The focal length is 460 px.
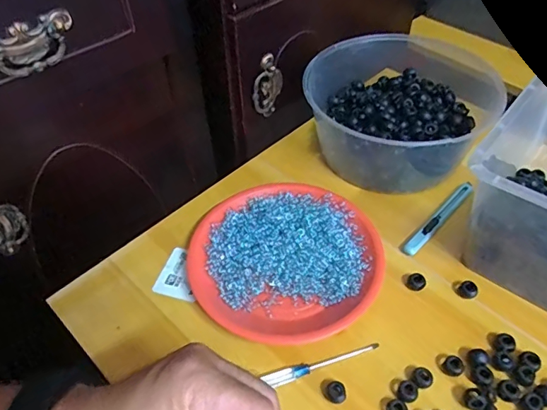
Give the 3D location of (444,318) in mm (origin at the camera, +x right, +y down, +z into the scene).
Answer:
(165, 110, 446)

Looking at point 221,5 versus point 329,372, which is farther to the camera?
point 221,5

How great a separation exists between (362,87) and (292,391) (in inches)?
15.99

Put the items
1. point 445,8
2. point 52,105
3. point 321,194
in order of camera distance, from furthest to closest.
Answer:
point 445,8
point 321,194
point 52,105

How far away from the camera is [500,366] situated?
0.403m

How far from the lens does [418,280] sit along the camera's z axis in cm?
46.2

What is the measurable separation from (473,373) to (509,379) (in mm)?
31

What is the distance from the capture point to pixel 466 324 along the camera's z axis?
0.439 m

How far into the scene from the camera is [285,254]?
475 mm

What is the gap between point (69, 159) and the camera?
0.527 metres

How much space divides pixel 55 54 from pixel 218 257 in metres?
0.248

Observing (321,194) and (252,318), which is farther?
(321,194)

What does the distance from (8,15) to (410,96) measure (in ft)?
1.451

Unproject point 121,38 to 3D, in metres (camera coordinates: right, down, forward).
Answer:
(-0.154, -0.169, 0.466)

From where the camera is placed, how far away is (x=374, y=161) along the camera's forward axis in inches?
21.06

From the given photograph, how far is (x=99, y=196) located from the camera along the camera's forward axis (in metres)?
0.558

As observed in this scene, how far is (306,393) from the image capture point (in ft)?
1.312

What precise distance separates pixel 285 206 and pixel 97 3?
272 millimetres

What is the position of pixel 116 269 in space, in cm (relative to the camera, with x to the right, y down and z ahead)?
(-21.6, 8.9, 63.3)

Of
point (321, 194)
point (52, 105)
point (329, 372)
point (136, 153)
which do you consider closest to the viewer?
point (329, 372)

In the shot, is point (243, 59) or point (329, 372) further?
point (243, 59)

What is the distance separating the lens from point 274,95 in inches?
24.34

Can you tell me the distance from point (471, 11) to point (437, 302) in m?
0.593
